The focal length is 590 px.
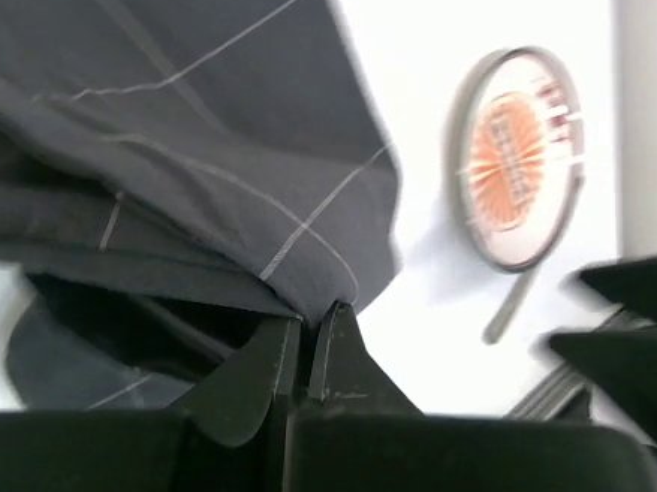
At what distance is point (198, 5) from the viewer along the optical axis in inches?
11.34

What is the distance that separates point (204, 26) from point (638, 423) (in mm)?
286

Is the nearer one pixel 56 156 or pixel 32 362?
pixel 56 156

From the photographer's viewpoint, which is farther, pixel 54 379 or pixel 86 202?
pixel 54 379

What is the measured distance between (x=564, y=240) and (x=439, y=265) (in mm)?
224

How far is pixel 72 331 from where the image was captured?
284 mm

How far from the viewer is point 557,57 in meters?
0.586

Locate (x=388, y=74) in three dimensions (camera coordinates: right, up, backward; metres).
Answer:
(0.044, 0.125, -0.427)

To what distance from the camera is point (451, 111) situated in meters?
0.481

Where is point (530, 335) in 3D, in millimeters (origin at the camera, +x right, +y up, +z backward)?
(213, -95, -616)

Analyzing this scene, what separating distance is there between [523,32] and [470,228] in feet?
0.640

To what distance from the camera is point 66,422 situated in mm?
34

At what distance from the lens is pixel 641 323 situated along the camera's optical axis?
1.169 feet

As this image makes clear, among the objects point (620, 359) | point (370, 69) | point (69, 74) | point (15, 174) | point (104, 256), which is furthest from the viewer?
point (370, 69)

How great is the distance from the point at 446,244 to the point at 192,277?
0.354 m

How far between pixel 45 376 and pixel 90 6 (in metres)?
0.174

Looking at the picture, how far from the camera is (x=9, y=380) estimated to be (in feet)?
0.909

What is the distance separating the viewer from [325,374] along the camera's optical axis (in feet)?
0.311

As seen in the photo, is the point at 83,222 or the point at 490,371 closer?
the point at 83,222

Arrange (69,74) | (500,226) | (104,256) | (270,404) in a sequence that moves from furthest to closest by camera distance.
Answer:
(500,226) > (69,74) > (104,256) > (270,404)

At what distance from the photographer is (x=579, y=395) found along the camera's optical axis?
70.4cm

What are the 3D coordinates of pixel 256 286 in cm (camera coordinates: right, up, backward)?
(-2.0, -1.1, -16.3)
